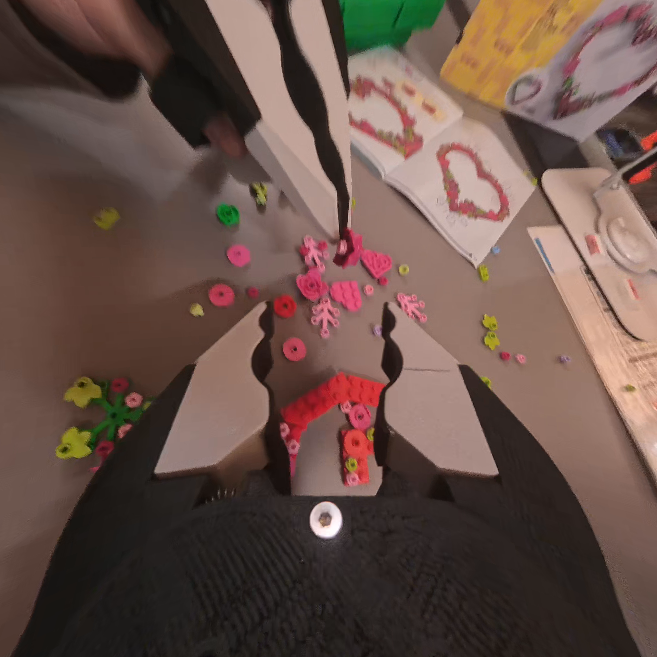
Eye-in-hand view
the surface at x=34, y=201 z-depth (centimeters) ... 17.2
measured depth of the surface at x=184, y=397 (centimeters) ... 8.0
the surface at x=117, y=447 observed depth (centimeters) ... 6.7
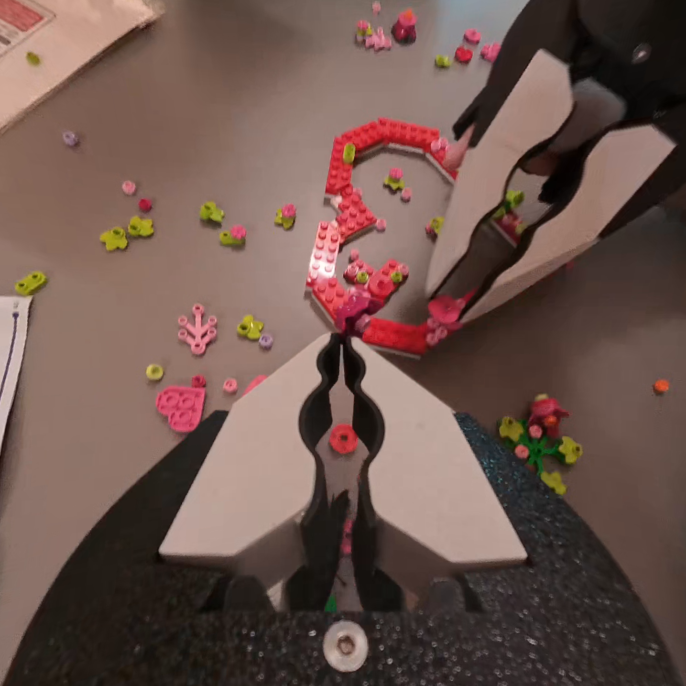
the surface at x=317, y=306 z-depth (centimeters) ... 24.4
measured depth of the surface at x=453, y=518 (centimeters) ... 6.8
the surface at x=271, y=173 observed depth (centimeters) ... 28.4
